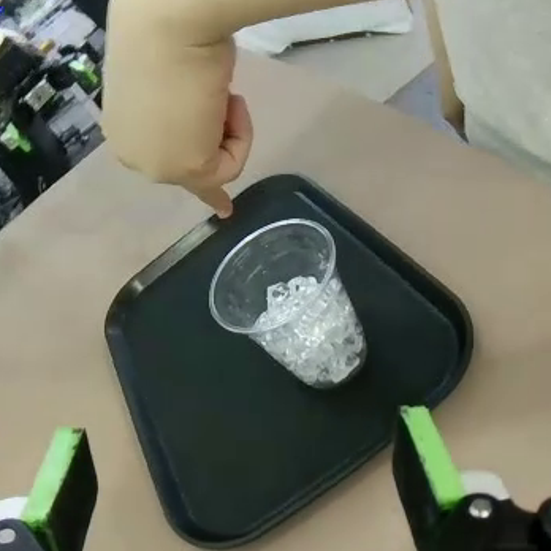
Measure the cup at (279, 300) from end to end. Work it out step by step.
Physical span: about 11.4 cm
Edges: (257, 231), (307, 383)
Span in pixels = sqrt((307 - 257)^2 + (383 - 231)^2) = 160 px
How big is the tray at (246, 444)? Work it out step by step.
Physical span: about 26.5 cm
Edges: (143, 449), (401, 252)
Span in pixels = sqrt((401 - 143)^2 + (449 - 252)^2) = 325 px
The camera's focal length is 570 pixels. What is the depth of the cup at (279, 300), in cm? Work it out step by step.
Distance = focal length * physical span / span in pixels = 570 * 11.4 / 160 = 40.6 cm
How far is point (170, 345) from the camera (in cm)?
53.7
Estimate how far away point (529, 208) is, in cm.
40.4
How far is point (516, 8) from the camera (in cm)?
35.7
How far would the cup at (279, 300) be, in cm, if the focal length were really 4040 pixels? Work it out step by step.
Distance = focal length * physical span / span in pixels = 4040 * 11.4 / 160 = 287.9 cm
